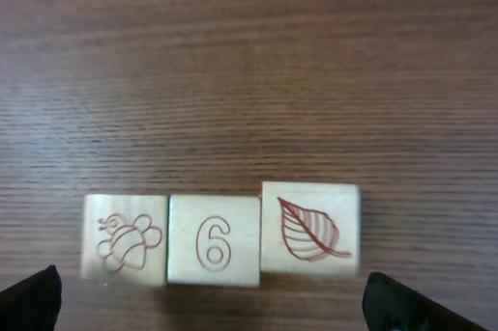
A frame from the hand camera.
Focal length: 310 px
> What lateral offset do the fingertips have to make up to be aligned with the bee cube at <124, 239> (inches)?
Just about 1.2 in to the left.
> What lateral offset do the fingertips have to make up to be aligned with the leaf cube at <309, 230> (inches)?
Just about 1.2 in to the right.
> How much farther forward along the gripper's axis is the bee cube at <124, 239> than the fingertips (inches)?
Approx. 0.6 in.
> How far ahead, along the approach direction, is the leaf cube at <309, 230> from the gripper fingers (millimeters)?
That'd be 11 mm.
